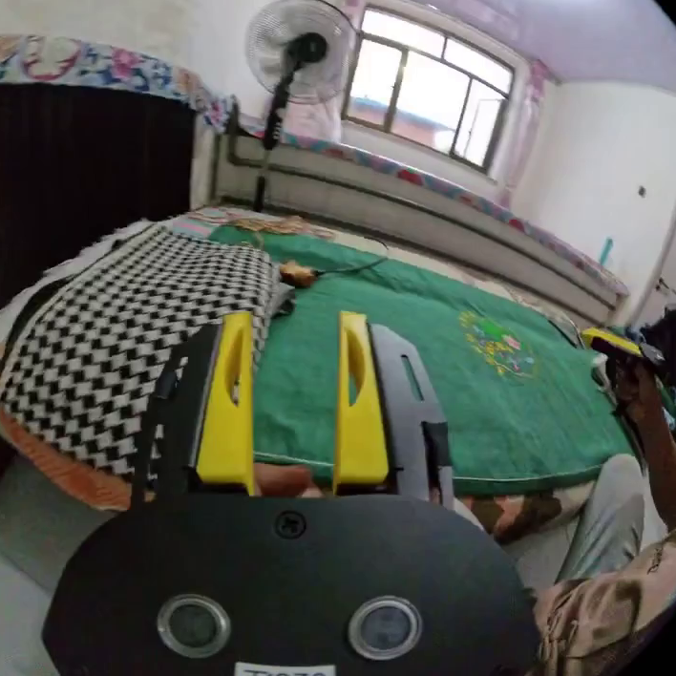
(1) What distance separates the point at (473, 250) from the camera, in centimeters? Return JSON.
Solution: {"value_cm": 162.1}
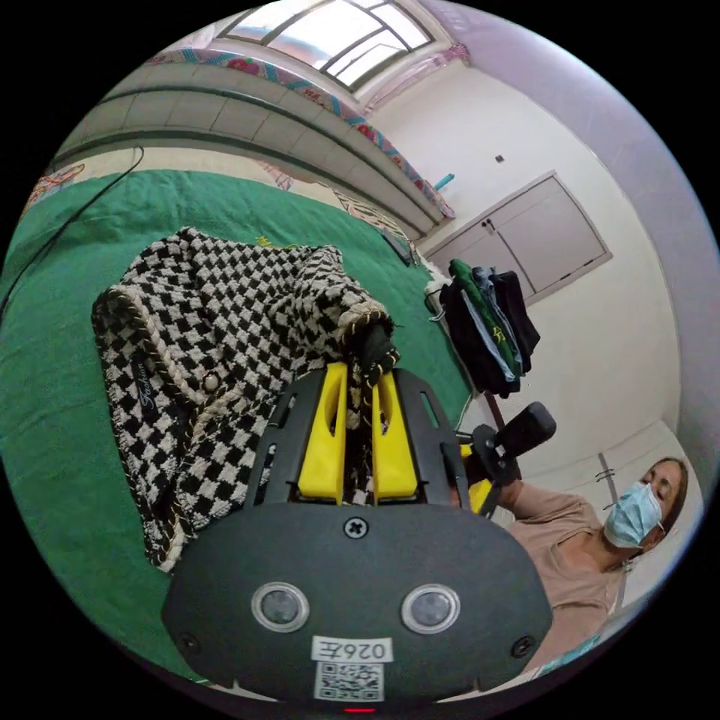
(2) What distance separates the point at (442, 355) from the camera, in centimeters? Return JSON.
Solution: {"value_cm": 66.9}
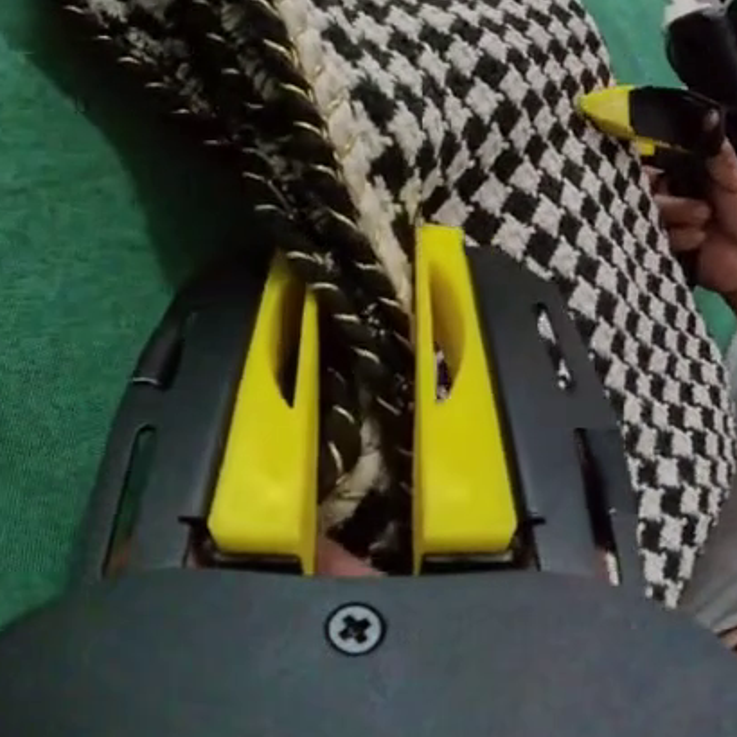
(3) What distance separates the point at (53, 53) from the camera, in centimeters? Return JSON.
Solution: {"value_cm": 14.0}
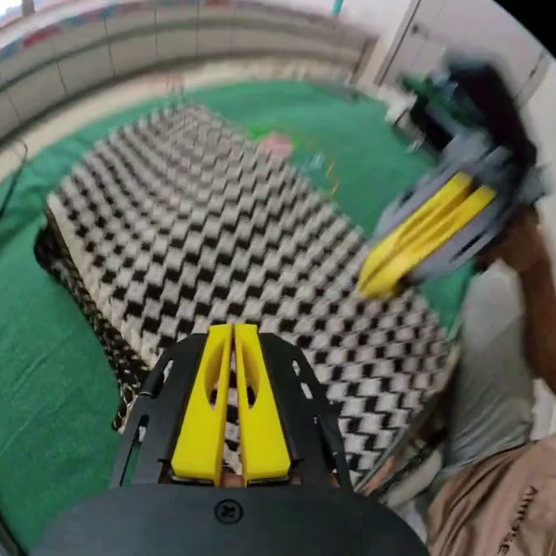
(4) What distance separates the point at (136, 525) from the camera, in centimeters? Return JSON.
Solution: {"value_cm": 2.6}
